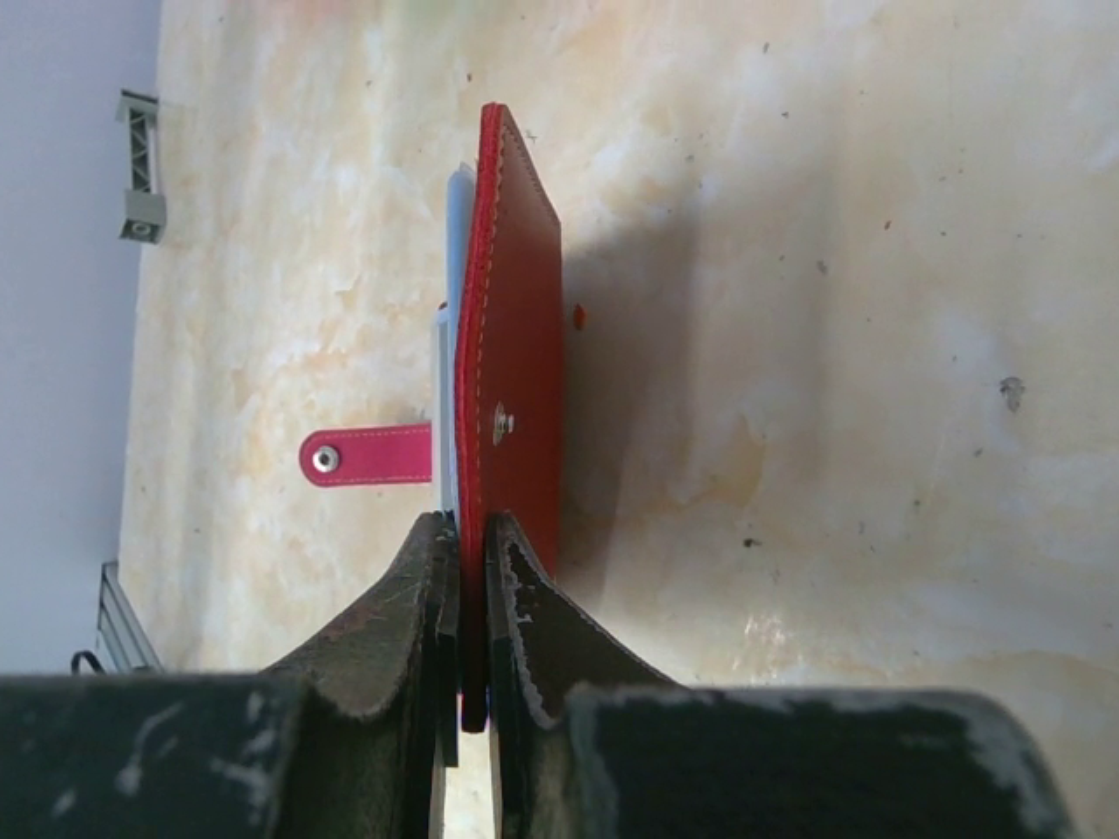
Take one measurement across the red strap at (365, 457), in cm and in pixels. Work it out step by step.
Physical span ≈ 1.9 cm
Endpoints: (364, 429), (366, 485)
Span in pixels = √((366 - 364)² + (485 - 429)²) = 56 px
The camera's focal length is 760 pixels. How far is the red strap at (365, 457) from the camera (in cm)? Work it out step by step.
Depth = focal length × physical span / span in pixels = 760 × 1.9 / 56 = 25.8 cm
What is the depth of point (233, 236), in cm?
48.0
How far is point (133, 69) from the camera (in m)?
0.71
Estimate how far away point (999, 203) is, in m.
0.13
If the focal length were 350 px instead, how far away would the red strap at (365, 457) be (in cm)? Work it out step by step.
Depth = focal length × physical span / span in pixels = 350 × 1.9 / 56 = 11.9 cm
